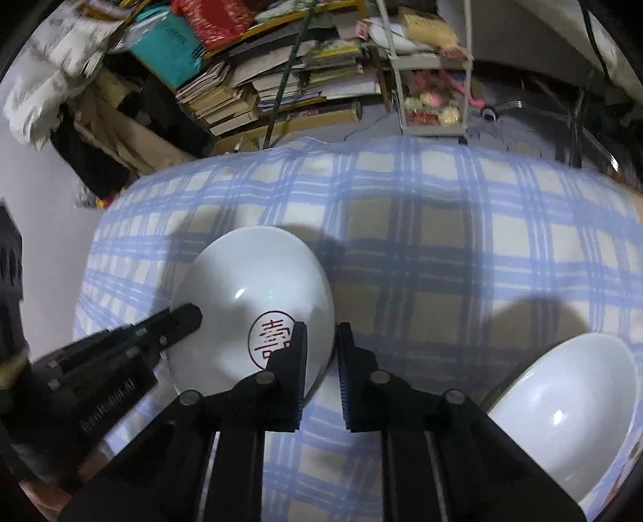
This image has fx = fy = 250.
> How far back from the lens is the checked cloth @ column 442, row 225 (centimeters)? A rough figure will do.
14 centimeters
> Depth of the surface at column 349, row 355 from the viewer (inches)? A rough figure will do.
4 inches
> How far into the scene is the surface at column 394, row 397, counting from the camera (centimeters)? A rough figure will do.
7 centimeters
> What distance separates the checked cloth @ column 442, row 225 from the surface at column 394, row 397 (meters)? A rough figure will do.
0.12 meters
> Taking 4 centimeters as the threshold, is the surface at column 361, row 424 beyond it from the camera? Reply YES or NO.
YES
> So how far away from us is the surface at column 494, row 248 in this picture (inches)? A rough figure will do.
5 inches
